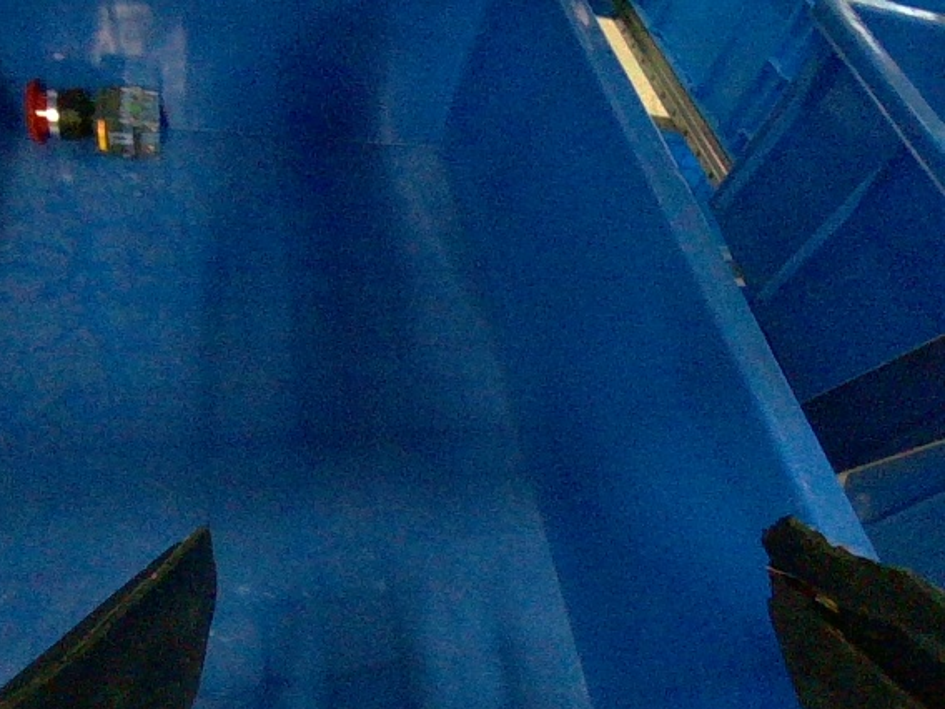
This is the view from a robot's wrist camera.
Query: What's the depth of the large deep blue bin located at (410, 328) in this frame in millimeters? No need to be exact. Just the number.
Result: 432
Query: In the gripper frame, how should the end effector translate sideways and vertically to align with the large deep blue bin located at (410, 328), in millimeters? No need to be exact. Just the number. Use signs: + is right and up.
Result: -16, -102
